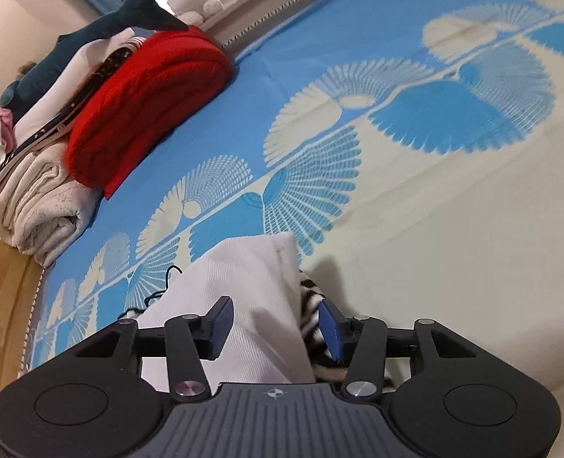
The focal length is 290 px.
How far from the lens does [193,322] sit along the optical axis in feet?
0.312

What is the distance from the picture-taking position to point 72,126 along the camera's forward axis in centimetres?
72.5

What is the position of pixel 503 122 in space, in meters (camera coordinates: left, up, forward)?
(-0.222, 0.108, 0.213)

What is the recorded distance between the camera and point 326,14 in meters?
0.610

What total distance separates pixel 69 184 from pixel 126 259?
1.727 feet

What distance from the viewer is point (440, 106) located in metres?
0.271

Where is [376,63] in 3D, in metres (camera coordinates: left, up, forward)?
(-0.146, 0.255, 0.379)

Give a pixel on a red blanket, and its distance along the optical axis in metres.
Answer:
(143, 104), 0.648 metres

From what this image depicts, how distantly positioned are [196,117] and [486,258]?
0.713 metres

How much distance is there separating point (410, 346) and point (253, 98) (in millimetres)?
569

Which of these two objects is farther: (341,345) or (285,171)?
(285,171)

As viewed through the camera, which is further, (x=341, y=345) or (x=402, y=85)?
(x=402, y=85)

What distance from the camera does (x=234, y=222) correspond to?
370 mm

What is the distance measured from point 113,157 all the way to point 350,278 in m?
0.798

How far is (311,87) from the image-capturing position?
0.444m

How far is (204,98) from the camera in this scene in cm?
69.6

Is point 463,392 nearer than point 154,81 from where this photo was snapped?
Yes

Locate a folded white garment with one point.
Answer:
(248,286)

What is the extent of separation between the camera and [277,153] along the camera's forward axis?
1.293 feet
